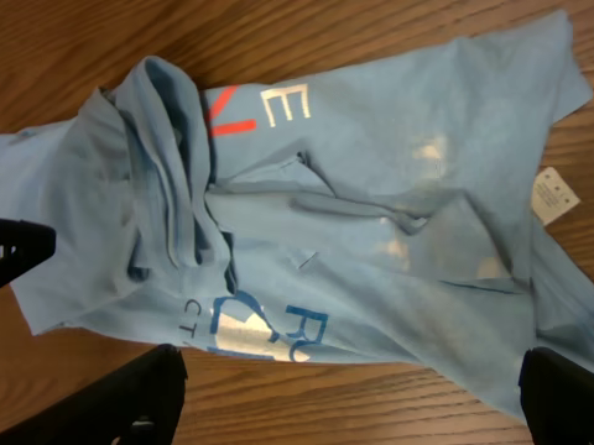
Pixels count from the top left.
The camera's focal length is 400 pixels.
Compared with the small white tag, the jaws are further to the left in the image.
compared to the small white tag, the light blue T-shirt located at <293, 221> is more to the left in this shot.
